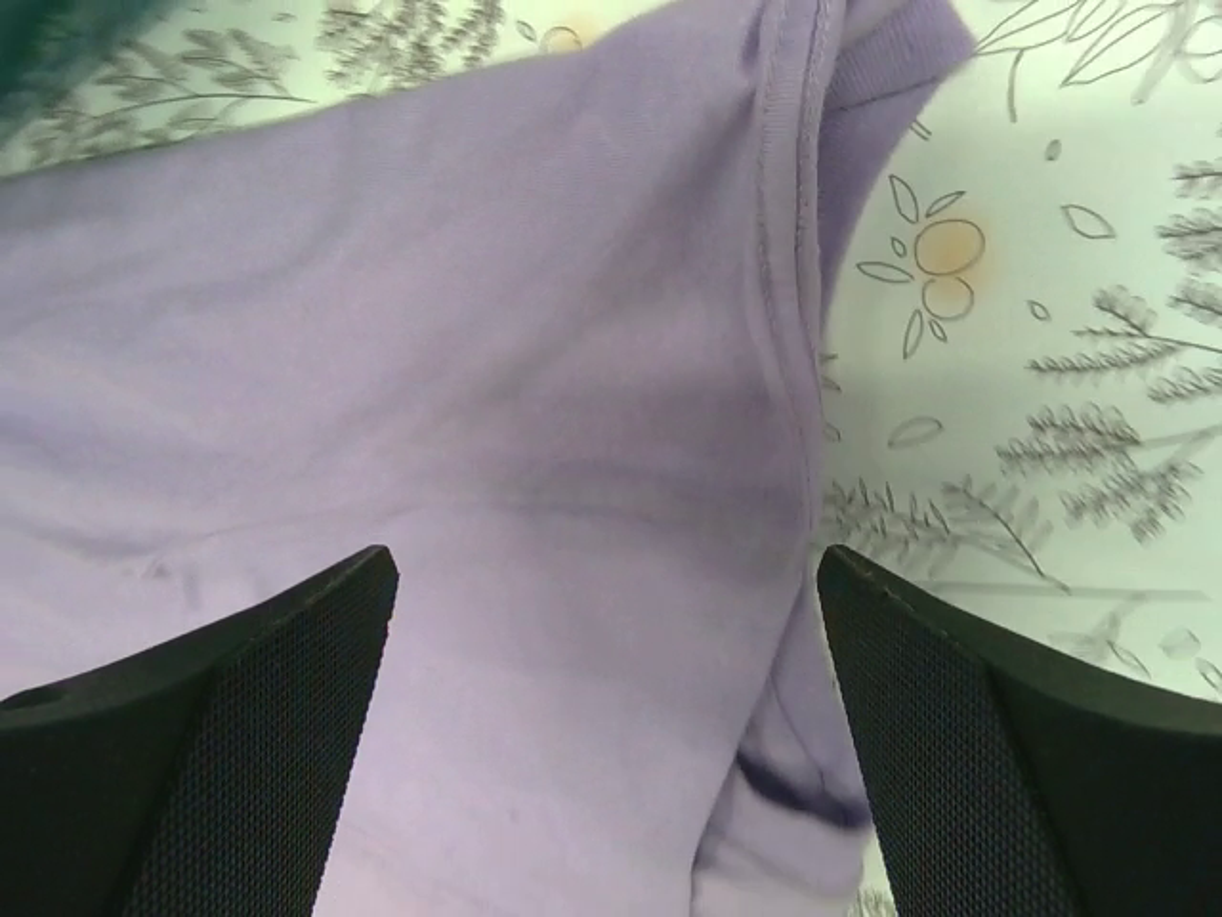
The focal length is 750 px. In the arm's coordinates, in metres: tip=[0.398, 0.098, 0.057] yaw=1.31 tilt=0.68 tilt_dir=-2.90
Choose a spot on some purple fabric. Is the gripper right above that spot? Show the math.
Purple fabric: pixel (482, 323)
Where the gripper would land: (670, 497)
Gap right in the image ≈ -0.050 m
Gap up in the image ≈ 0.041 m
Image right, in the arm's axes = (cos(yaw), sin(yaw)) = (cos(1.31), sin(1.31)) = (0.258, 0.966)
Image up, in the arm's axes = (-sin(yaw), cos(yaw)) = (-0.966, 0.258)
Move = gap right × image right + gap up × image up = -0.050 × (0.258, 0.966) + 0.041 × (-0.966, 0.258) = (-0.053, -0.038) m
New position = tip + move = (0.398, 0.098) + (-0.053, -0.038) = (0.345, 0.060) m
Length of the move = √((-0.053)² + (-0.038)²) = 0.065 m
Lined up (within 0.02 m)? 0.065 ≥ 0.02, so no
